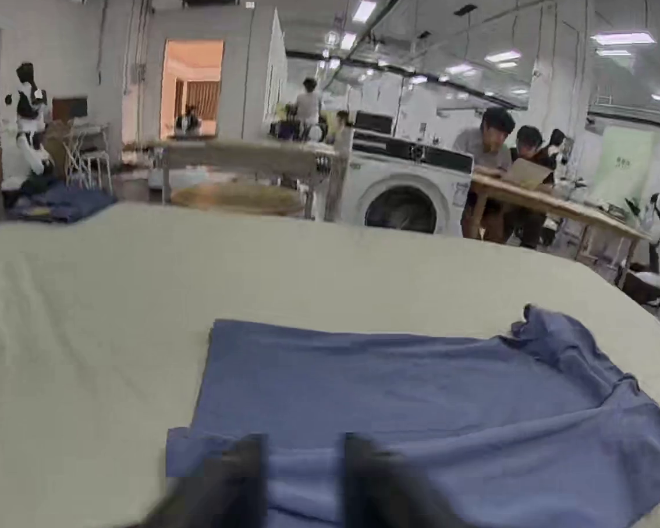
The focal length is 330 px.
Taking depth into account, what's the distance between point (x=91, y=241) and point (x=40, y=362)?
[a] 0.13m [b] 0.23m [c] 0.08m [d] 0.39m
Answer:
[d]
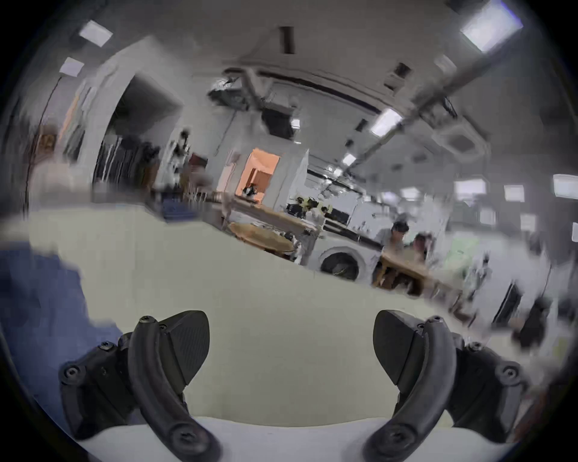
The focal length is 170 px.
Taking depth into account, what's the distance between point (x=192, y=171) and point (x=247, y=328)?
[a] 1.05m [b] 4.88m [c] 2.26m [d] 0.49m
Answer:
[b]
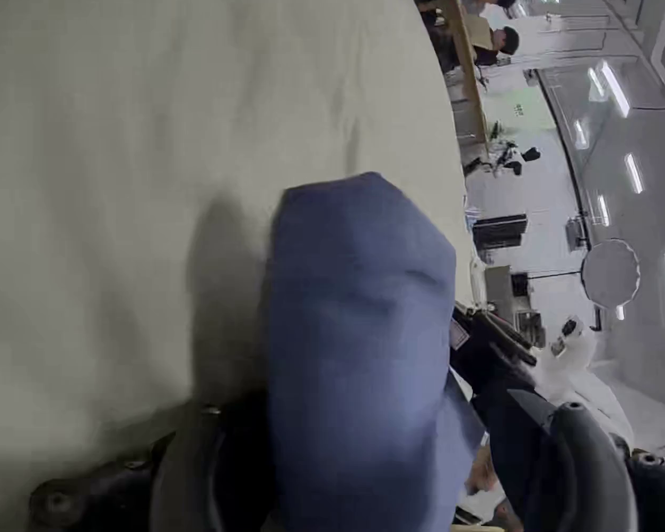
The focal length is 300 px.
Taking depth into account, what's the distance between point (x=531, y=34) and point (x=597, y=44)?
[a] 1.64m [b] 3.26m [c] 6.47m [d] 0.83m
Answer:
[a]
